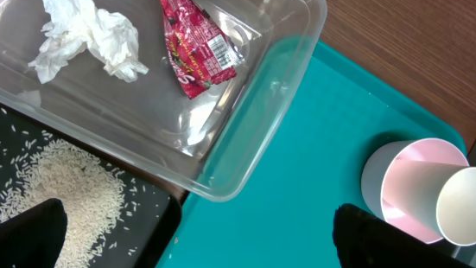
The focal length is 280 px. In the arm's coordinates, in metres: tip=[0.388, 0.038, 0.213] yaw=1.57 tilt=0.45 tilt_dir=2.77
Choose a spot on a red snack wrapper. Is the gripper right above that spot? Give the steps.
Red snack wrapper: at (203, 57)
Where the gripper would land: (165, 138)
Error right in the image ≈ 0.036 m
Error up in the image ≈ 0.085 m
Image right, in the arm's axes = (cos(yaw), sin(yaw)) = (cos(1.57), sin(1.57)) = (0.001, 1.000)
Image up, in the arm's axes = (-sin(yaw), cos(yaw)) = (-1.000, 0.001)
Move = error right × image right + error up × image up = 0.036 × (0.001, 1.000) + 0.085 × (-1.000, 0.001) = (-0.085, 0.036) m
New position = tip + move = (0.388, 0.038) + (-0.085, 0.036) = (0.303, 0.074) m
Length of the move = √((-0.085)² + 0.036²) = 0.092 m
Lined up (within 0.02 m)? 0.092 ≥ 0.02, so no
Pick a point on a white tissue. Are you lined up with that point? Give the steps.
White tissue: at (84, 28)
Where the gripper would land: (165, 138)
Error right in the image ≈ -0.073 m
Error up in the image ≈ 0.102 m
Image right, in the arm's axes = (cos(yaw), sin(yaw)) = (cos(1.57), sin(1.57)) = (0.001, 1.000)
Image up, in the arm's axes = (-sin(yaw), cos(yaw)) = (-1.000, 0.001)
Move = error right × image right + error up × image up = -0.073 × (0.001, 1.000) + 0.102 × (-1.000, 0.001) = (-0.102, -0.073) m
New position = tip + move = (0.388, 0.038) + (-0.102, -0.073) = (0.286, -0.035) m
Length of the move = √((-0.102)² + (-0.073)²) = 0.125 m
Lined up (within 0.02 m)? 0.125 ≥ 0.02, so no
